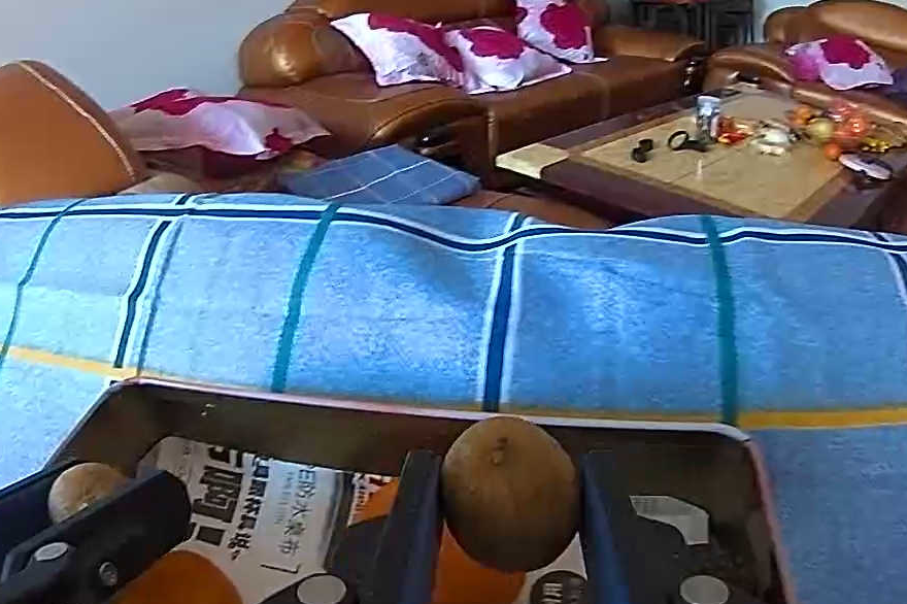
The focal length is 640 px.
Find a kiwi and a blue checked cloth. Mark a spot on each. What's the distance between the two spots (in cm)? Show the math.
Kiwi: pixel (505, 477), depth: about 10.8 cm
Blue checked cloth: pixel (391, 174), depth: about 133.0 cm
Gap across the image: about 39.5 cm
Depth gap = 133.0 - 10.8 = 122.2 cm
Distance = sqrt(gap across the image^2 + depth gap^2) = sqrt(39.5^2 + 122.2^2) = 128.4 cm
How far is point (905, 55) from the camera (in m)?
2.699
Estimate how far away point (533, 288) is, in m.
0.224
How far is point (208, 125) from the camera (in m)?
1.233
